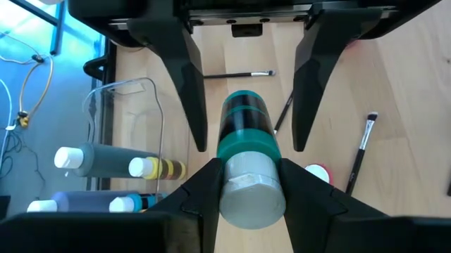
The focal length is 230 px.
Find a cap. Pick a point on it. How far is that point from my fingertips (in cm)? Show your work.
Where the fingertips would meet: pixel (248, 168), depth ≈ 11.0 cm
Cap: pixel (69, 155), depth ≈ 29.5 cm
Forward = object depth − fingertip depth = 29.5 − 11.0 = 18.5 cm
Right of the fingertips ≈ -21.7 cm
Down from the fingertips ≈ 1.6 cm
Total distance = √(forward² + right² + down²) = √(18.5² + (-21.7)² + 1.6²) = 28.6 cm
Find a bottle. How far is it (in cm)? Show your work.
Location: (96, 160)
Opposite edges: (105, 177), (106, 145)
Size in the image = √((106 − 105)² + (177 − 145)²) = 32 px
Actual size ≈ 4.8 cm
Distance from the camera = focal length × actual size ÷ size in the image = 230 × 4.8 ÷ 32 = 34.5 cm
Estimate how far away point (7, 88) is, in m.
2.60
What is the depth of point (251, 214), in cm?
9.0
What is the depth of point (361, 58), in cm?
32.5
